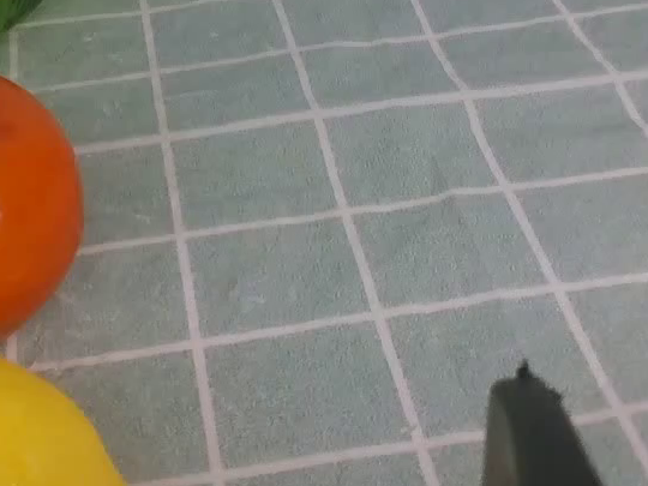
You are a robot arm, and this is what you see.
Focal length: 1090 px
the spot at pixel (467, 105) range from camera: 14.1 inches.
the spot at pixel (306, 481) range from camera: 10.2 inches.
the spot at pixel (529, 10) range from camera: 15.6 inches.
the spot at pixel (327, 312) range from camera: 11.6 inches.
the spot at pixel (573, 304) range from camera: 11.8 inches.
